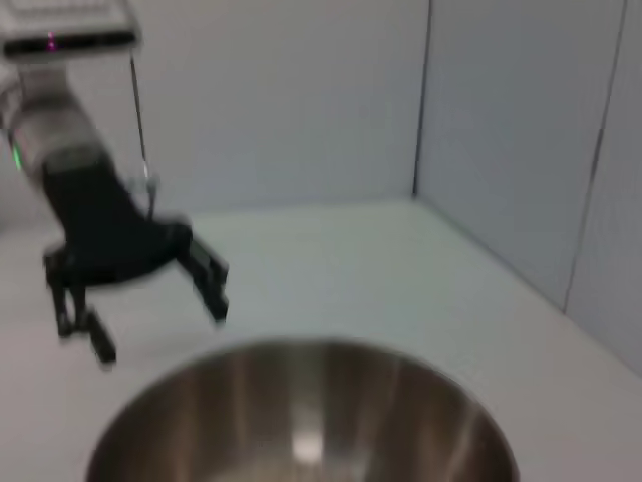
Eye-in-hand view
Please tell me whether the spot at (376, 197) or the bowl seen at (302, 403) is farther from the camera. Answer in a sentence. Answer: Depth comparison of the spot at (376, 197) and the bowl seen at (302, 403): the farther is the spot at (376, 197).
How far off is the bowl seen at (302, 403) from the spot at (244, 189)? Answer in a sentence. Answer: The vector from the spot at (244, 189) to the bowl seen at (302, 403) has a length of 0.515 m.
How far from the camera would you say the spot at (610, 234) is? Answer in a sentence. Answer: In this image, the depth of the spot at (610, 234) is roughly 0.552 m.
What's the depth to the spot at (247, 77)? Answer in a sentence. Answer: Looking through the camera, the spot at (247, 77) is about 0.809 m away.
Of the spot at (371, 250) and the spot at (54, 460), is the latter farther from the camera? Return a boolean. Answer: false
Find the distance between the spot at (244, 189) and the camera. Answer in a sentence. Answer: The z-distance from the camera to the spot at (244, 189) is 0.874 m.
